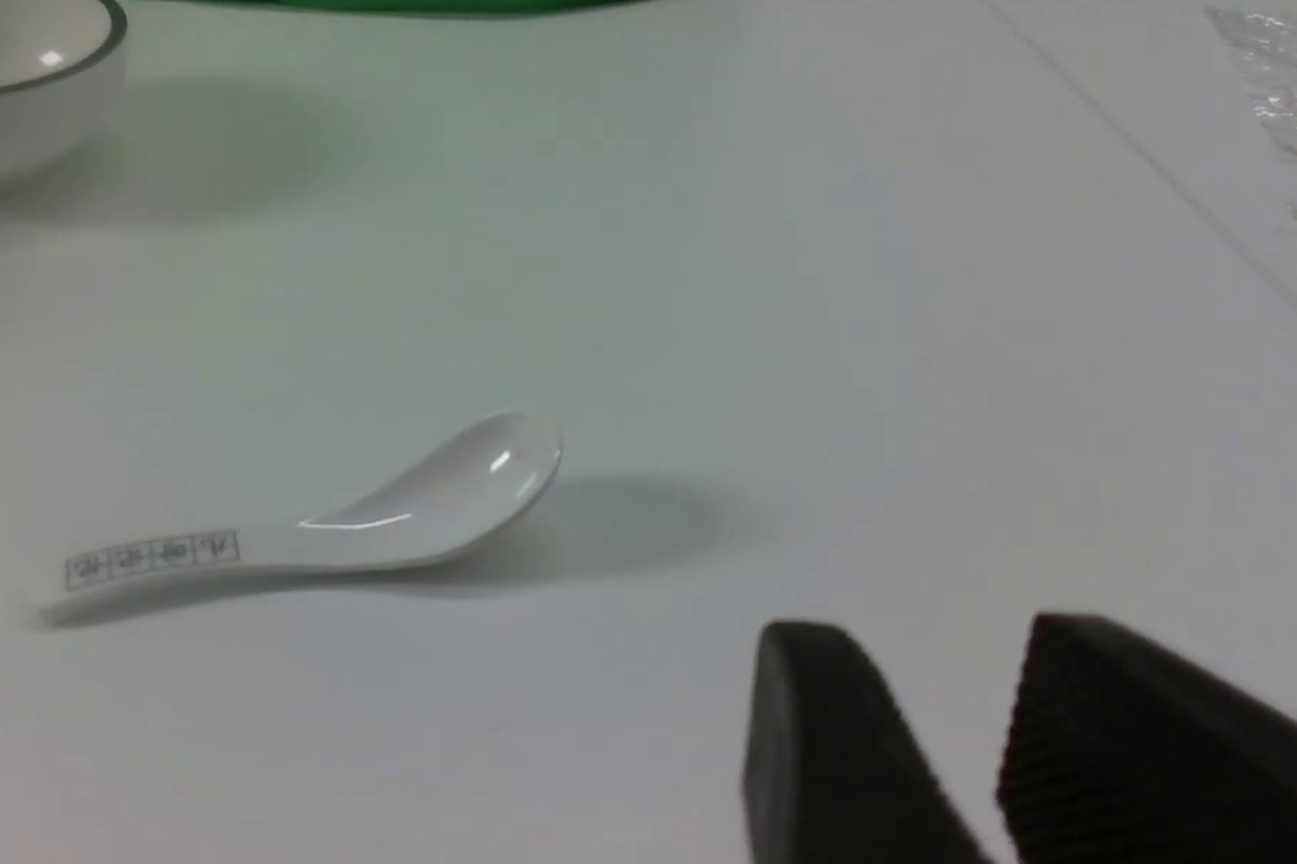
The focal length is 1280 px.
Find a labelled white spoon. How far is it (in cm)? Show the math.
Location: (478, 480)
Opposite edges: (55, 622), (561, 458)
Size in pixels = √((561 − 55)² + (622 − 458)²) = 532 px
Real size ≈ 12.7 cm
Depth = focal length × real size / size in pixels = 1280 × 12.7 / 532 = 30.6 cm
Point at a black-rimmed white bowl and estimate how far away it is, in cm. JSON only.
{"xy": [0, 112], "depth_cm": 41.2}
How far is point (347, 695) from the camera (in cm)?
29.2
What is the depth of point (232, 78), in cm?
55.3
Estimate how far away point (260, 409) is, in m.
0.372
